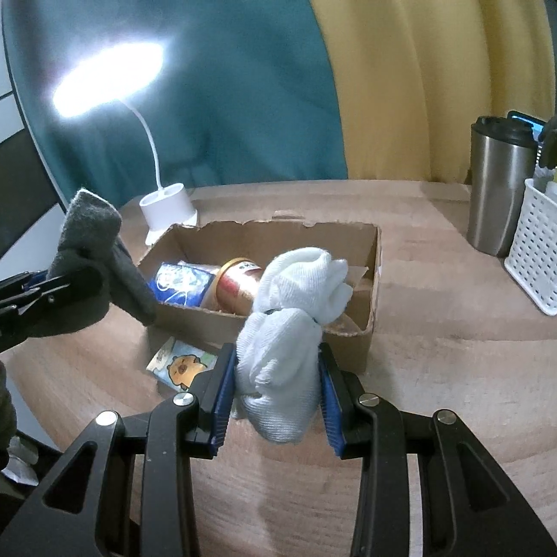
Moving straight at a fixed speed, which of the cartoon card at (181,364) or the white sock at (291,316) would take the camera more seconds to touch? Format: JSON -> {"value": "the cartoon card"}
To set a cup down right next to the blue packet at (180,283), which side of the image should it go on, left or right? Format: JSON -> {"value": "left"}
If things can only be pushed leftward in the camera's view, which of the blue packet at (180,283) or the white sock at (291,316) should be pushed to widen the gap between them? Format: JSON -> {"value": "the blue packet"}
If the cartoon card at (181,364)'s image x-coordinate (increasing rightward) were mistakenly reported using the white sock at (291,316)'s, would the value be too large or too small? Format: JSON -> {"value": "too large"}
